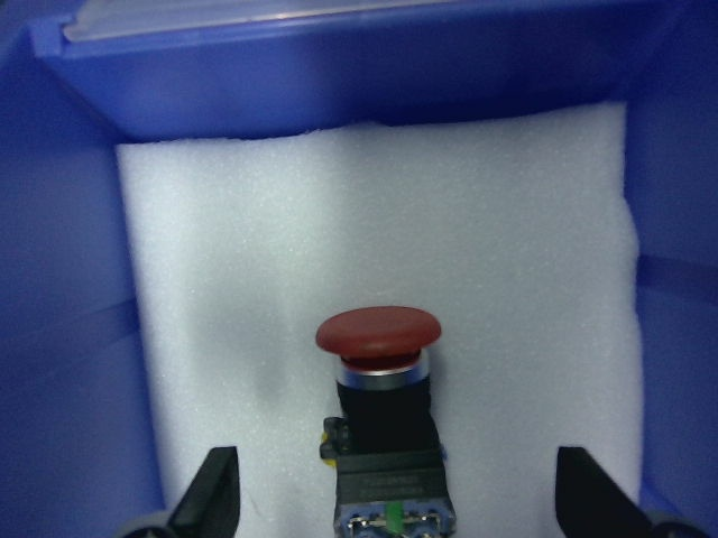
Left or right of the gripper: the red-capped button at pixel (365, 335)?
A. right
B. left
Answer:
B
